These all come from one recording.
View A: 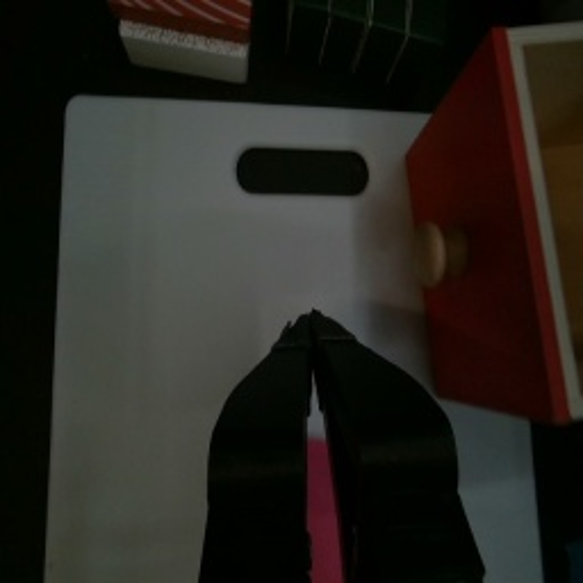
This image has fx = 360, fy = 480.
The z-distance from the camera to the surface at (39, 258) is 195 millimeters.
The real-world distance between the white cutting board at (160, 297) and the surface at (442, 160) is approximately 161 millimeters.
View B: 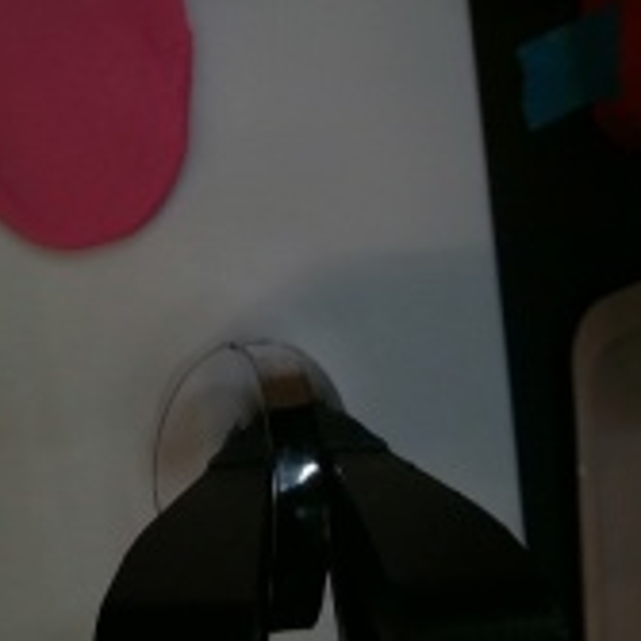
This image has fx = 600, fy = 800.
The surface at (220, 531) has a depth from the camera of 87 millimeters.
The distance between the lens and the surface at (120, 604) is 71 millimeters.
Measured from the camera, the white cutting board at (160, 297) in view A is 197 millimeters away.
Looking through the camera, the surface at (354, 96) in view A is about 226 millimeters away.
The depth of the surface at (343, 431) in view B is 121 millimeters.
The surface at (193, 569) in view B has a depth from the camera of 78 millimeters.
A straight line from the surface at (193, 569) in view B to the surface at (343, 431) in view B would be 49 millimeters long.
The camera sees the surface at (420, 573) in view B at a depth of 78 millimeters.
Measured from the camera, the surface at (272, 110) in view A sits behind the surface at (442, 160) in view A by 30 millimeters.
